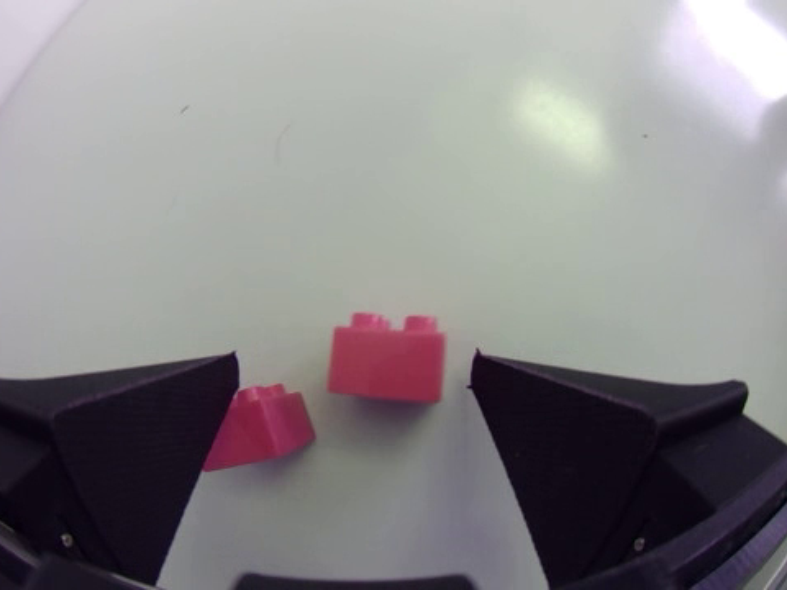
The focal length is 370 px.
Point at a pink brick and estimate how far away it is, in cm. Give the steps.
Location: (386, 361)
Edges: (332, 352), (443, 360)
Size in pixels = √((443 - 332)² + (360 - 352)²) = 111 px
True size ≈ 3.1 cm
Distance from the camera = focal length · true size / size in pixels = 370 · 3.1 / 111 = 10.3 cm
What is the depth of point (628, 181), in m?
0.12
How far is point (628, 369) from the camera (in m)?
0.10
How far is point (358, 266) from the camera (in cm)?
14.0
